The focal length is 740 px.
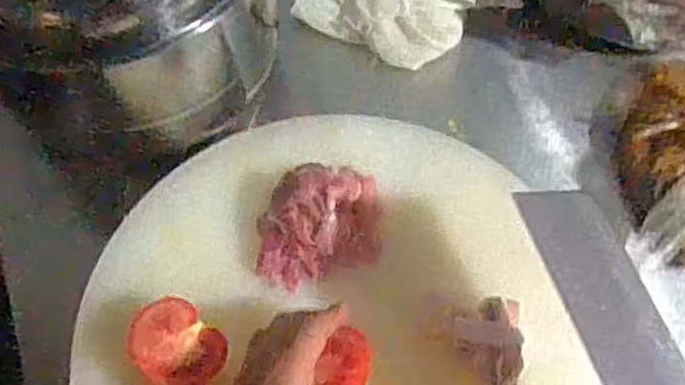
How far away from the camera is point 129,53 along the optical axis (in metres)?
0.59

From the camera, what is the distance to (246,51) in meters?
0.70

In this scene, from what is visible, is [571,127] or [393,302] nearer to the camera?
[393,302]

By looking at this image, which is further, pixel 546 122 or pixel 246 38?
pixel 546 122

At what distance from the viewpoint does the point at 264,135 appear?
0.67 metres

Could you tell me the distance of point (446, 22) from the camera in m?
0.76

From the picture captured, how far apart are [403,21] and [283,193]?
26.0 centimetres

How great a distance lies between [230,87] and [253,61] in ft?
0.12

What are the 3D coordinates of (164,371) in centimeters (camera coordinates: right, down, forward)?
(-12.9, 12.9, 52.3)

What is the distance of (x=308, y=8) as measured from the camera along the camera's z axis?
0.79m

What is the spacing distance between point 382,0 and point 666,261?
369 mm

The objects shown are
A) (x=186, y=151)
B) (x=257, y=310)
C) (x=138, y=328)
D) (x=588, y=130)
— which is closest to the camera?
(x=138, y=328)

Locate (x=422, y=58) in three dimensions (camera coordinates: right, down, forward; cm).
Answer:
(8.1, -13.6, 75.9)

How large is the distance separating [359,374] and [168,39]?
30.6cm

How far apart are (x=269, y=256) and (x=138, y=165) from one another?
0.480ft

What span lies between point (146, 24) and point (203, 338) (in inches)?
9.99

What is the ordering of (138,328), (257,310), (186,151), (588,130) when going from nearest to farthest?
(138,328)
(257,310)
(186,151)
(588,130)

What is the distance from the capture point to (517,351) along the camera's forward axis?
54.9 centimetres

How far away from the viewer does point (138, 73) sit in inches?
23.77

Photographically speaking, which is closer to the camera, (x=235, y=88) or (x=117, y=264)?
(x=117, y=264)

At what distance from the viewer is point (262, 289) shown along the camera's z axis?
1.960ft

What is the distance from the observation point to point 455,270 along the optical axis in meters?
0.59

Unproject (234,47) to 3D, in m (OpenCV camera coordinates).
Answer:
(-0.101, -0.134, 0.686)
